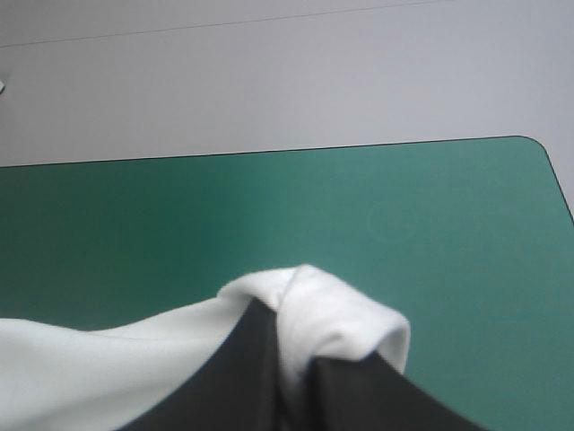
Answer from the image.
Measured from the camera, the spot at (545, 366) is 17.0 inches away.
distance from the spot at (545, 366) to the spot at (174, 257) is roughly 16.5 inches
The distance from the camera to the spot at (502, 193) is 21.7 inches.
